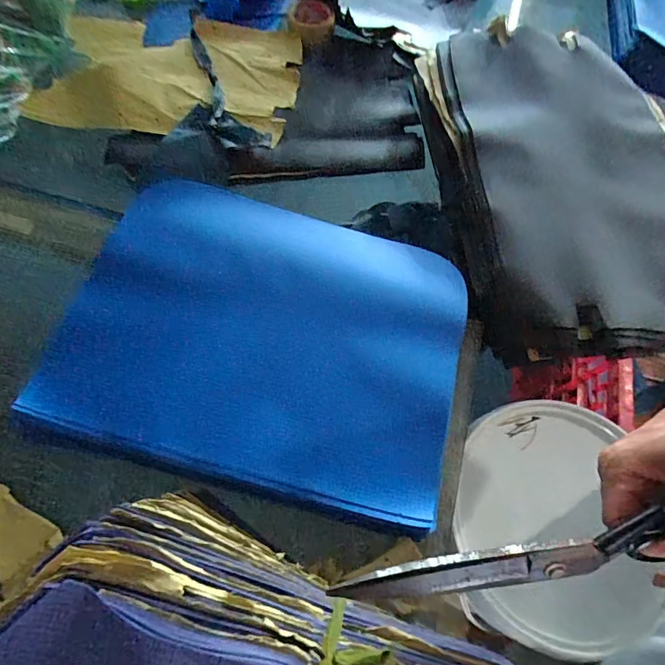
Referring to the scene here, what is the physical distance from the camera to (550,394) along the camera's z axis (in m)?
1.07

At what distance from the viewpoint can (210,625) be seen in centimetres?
32.6

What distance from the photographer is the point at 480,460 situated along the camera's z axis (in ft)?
2.01

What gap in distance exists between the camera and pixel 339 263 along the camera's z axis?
0.64 metres

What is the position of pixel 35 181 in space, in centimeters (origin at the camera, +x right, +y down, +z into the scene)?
(-49.2, -25.0, 73.9)

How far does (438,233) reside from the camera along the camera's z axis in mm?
665

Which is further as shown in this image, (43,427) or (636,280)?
(636,280)

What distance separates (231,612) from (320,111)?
2.469 feet

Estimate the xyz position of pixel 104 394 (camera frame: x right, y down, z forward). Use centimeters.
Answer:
(-26.6, 7.2, 52.8)

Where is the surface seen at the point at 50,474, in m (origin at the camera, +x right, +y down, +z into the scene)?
(-0.314, 0.158, 0.504)

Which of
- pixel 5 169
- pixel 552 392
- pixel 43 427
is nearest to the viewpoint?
pixel 43 427

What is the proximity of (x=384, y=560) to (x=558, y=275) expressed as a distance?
445 mm

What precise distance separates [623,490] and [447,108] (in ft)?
2.03

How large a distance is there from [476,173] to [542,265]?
0.17m

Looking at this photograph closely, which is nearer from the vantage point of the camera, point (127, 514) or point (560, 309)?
point (127, 514)

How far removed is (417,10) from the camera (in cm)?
97.9

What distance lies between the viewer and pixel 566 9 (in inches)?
40.83

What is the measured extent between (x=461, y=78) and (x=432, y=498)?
66.5cm

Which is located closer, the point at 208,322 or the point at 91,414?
the point at 91,414

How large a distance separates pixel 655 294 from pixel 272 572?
0.58m

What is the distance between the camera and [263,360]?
592 mm

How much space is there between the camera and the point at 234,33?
34.02 inches

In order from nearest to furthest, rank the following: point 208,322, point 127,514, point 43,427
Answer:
point 127,514
point 43,427
point 208,322
